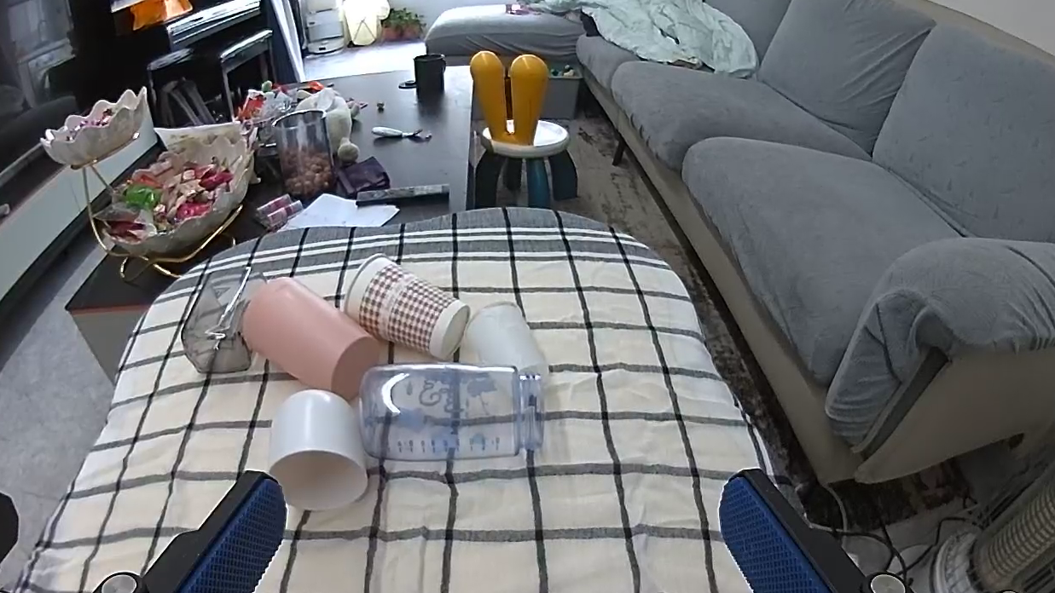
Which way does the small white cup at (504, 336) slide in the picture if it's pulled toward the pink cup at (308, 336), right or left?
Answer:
left
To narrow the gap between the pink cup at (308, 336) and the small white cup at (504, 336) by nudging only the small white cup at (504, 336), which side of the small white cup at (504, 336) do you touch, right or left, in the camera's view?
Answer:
right
